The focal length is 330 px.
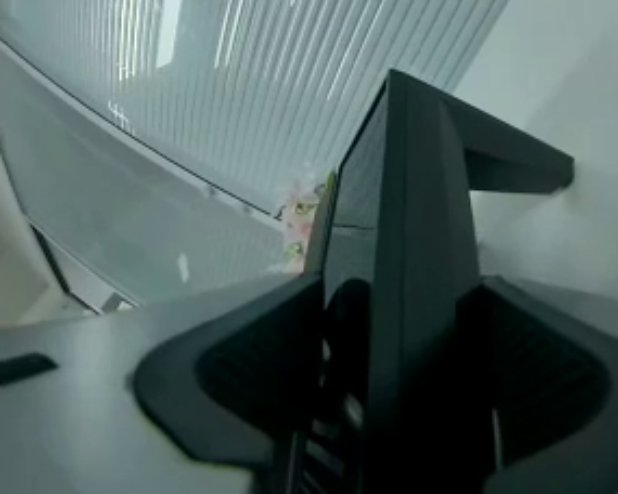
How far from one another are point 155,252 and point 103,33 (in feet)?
2.336

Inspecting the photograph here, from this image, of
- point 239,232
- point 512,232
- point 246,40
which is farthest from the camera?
point 239,232

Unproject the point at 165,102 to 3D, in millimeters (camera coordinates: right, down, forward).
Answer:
(-334, -295, 687)

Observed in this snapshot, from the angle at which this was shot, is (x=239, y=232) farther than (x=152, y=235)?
No

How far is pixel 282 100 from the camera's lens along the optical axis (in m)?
0.580

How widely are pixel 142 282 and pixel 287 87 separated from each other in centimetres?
113.2

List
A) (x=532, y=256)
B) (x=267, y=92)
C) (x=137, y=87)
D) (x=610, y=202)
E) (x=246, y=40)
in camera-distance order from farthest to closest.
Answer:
(x=137, y=87), (x=267, y=92), (x=246, y=40), (x=532, y=256), (x=610, y=202)

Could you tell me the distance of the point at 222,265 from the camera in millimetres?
1050

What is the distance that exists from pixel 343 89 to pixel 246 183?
34.6cm

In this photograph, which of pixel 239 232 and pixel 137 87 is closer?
pixel 137 87

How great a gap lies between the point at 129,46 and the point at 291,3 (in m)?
0.413

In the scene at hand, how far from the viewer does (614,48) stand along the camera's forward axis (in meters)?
0.116

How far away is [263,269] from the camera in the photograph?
994 mm

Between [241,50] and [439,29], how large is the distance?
35.9cm

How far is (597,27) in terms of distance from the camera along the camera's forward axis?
0.431ft

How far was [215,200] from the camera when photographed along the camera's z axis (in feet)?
2.770

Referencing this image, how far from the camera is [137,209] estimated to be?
1009 millimetres

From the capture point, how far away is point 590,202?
12.9 centimetres

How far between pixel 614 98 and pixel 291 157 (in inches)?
23.67

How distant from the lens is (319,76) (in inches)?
20.42

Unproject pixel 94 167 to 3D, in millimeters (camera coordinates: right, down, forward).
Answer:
(-662, -191, 960)

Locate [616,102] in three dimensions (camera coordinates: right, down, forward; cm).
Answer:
(16.2, -6.3, 11.4)
